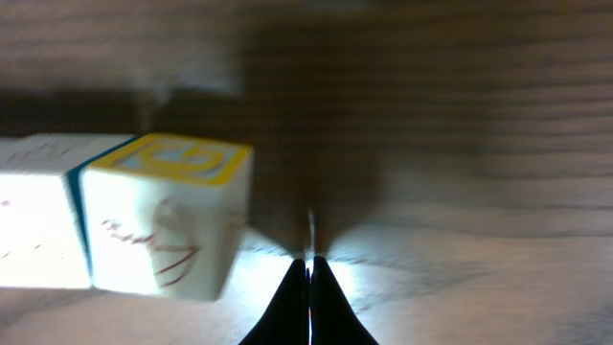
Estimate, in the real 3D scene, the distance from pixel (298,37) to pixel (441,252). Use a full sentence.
The Euclidean distance from pixel (298,37) to pixel (441,252) measures 79 millimeters.
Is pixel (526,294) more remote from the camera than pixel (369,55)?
Yes.
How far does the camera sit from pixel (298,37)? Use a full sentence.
The camera sees pixel (298,37) at a depth of 80 millimeters.
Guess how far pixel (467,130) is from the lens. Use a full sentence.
Pixel (467,130) sits 86 millimeters from the camera.
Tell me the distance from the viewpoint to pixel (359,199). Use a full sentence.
Pixel (359,199) appears at a camera distance of 95 millimeters.
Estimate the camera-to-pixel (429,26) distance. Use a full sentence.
In camera coordinates, pixel (429,26) has a depth of 78 millimeters.
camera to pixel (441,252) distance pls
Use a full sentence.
In this image, the depth of pixel (441,252) is roughly 100 millimeters.
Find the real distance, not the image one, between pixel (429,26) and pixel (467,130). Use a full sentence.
Measured point to point, pixel (429,26) and pixel (467,130) are 30 millimeters apart.
